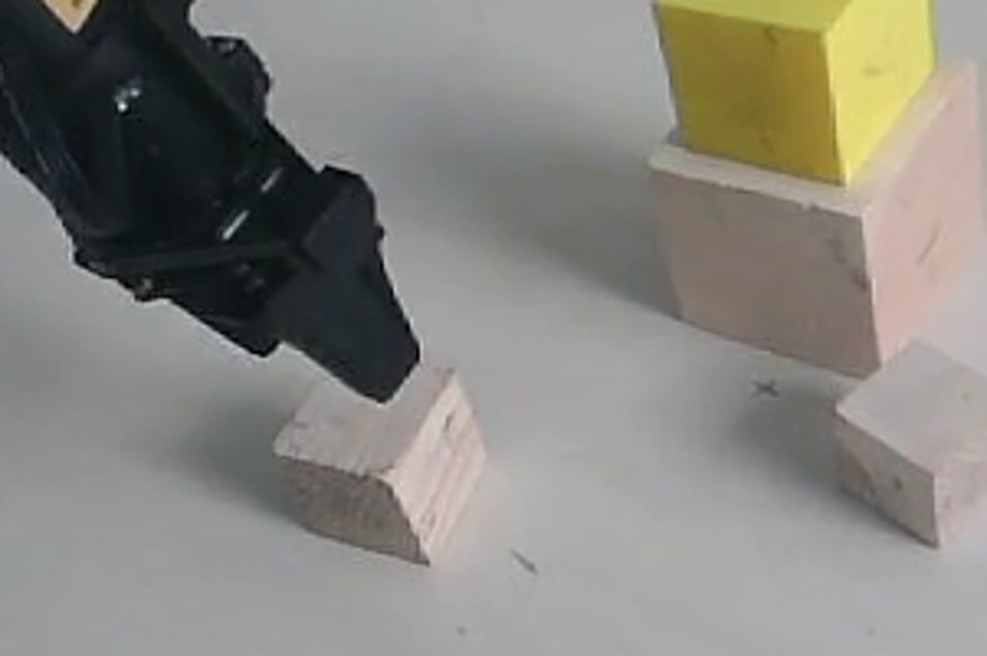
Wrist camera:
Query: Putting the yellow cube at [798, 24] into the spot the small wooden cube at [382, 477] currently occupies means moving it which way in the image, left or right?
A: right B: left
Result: B
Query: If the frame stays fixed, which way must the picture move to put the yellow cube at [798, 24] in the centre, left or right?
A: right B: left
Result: B
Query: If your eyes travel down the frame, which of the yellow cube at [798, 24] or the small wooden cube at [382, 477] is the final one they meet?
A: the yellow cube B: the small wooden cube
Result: B
